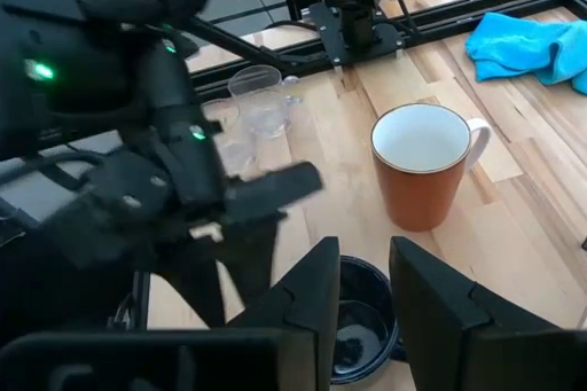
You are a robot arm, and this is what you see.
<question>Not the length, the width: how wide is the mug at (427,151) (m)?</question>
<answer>Approximately 0.097 metres.</answer>
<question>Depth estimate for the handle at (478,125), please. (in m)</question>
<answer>Maybe 0.374 metres.</answer>
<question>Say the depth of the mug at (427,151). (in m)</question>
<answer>0.345 metres.</answer>
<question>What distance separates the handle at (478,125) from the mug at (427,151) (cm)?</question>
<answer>Close to 7.3 centimetres.</answer>
